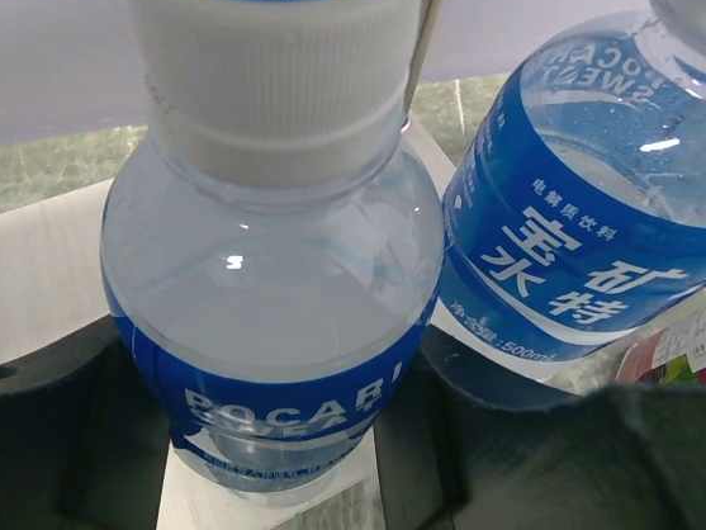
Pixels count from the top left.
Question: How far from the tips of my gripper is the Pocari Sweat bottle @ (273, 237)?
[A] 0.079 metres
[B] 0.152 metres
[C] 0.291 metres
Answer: A

